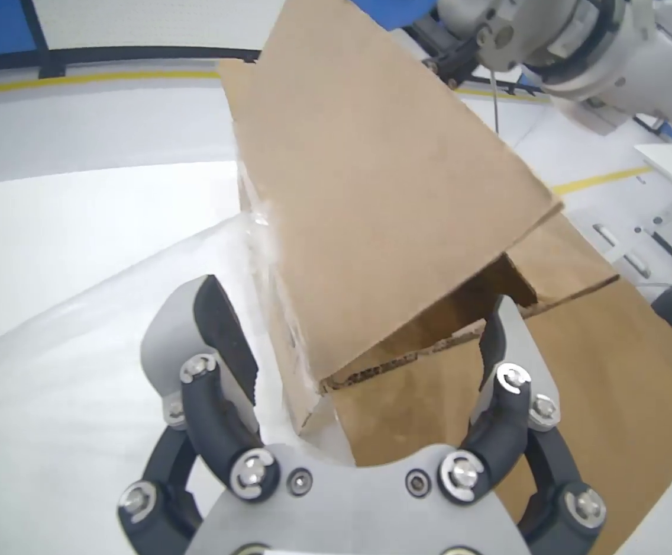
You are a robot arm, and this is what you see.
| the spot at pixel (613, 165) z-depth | 2.79 m. |
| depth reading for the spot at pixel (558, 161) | 2.46 m. |
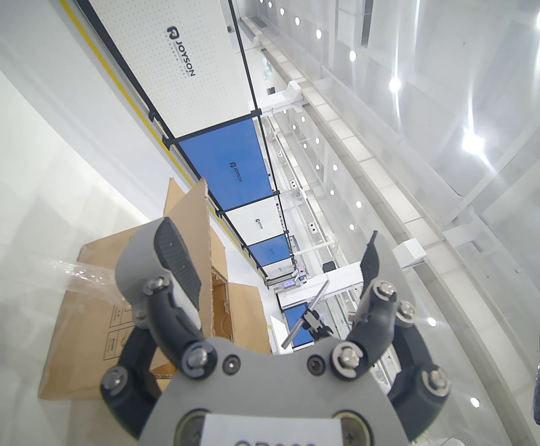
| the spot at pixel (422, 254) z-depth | 6.45 m. |
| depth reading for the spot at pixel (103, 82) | 1.48 m. |
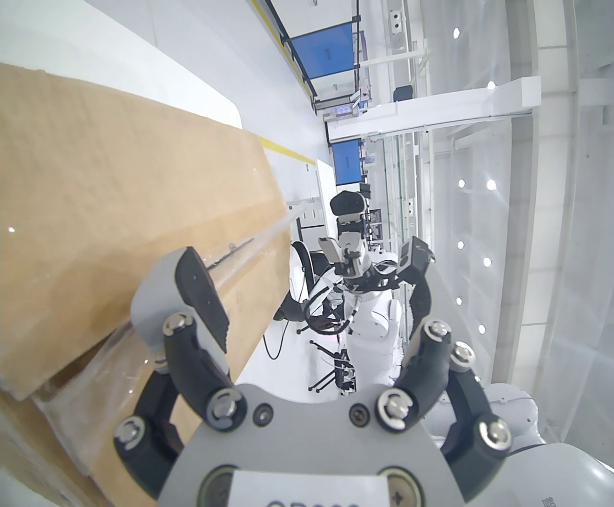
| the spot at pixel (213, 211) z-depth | 0.19 m. |
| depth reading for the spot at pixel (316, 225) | 3.20 m. |
